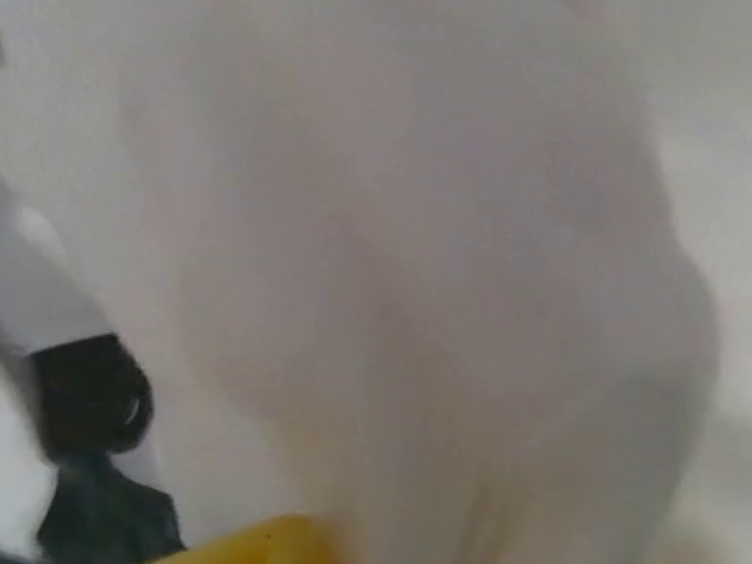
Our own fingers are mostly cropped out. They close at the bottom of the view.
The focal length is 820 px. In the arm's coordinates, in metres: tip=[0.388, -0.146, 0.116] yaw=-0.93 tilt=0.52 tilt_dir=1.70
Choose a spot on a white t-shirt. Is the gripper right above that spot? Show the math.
White t-shirt: at (339, 172)
Where the gripper would land: (583, 337)
Offset right in the image ≈ -0.035 m
Offset up in the image ≈ 0.039 m
Image right, in the arm's axes = (cos(yaw), sin(yaw)) = (cos(-0.93), sin(-0.93)) = (0.598, -0.802)
Image up, in the arm's axes = (-sin(yaw), cos(yaw)) = (0.802, 0.598)
Move = offset right × image right + offset up × image up = -0.035 × (0.598, -0.802) + 0.039 × (0.802, 0.598) = (0.010, 0.051) m
New position = tip + move = (0.388, -0.146) + (0.010, 0.051) = (0.398, -0.095) m
Distance to move = √(0.010² + 0.051²) = 0.052 m
Lined up (within 0.02 m)? 0.052 ≥ 0.02, so no
